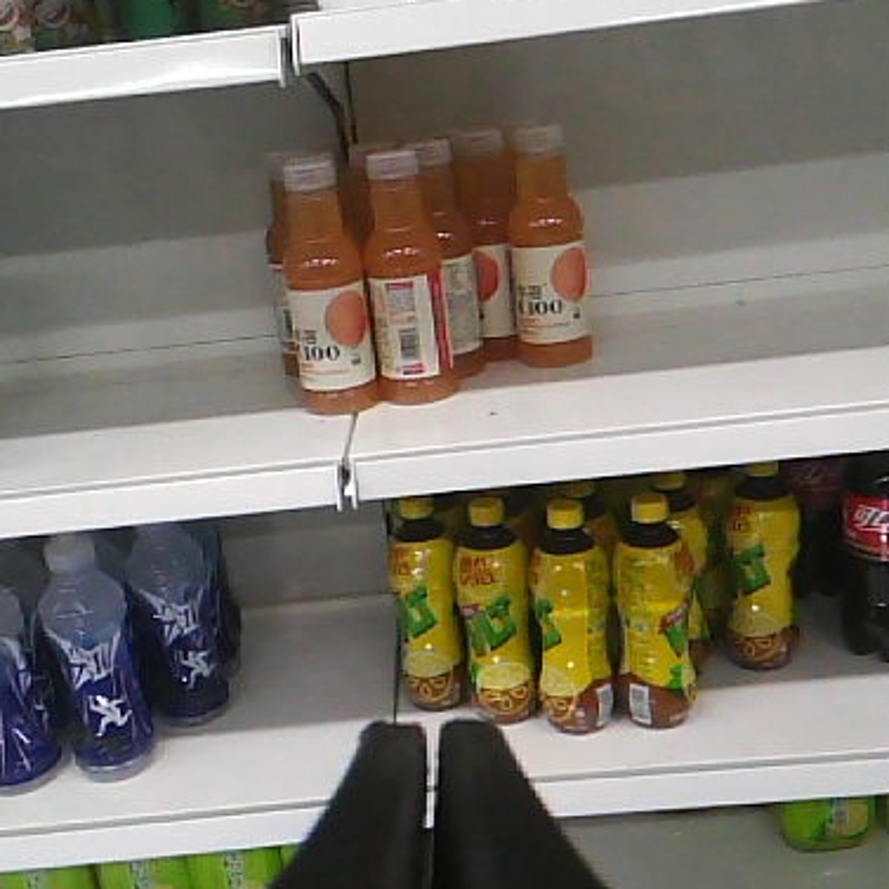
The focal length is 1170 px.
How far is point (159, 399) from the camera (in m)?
1.06
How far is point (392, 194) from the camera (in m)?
0.91
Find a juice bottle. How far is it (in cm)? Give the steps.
Pixel: (545, 227)
Edges: (539, 125), (557, 365)
Span in pixels = √((557 − 539)² + (365 − 125)²) = 241 px
Physical span ≈ 19.7 cm
Depth = focal length × physical span / span in pixels = 1170 × 19.7 / 241 = 95.6 cm
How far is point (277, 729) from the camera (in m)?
1.08
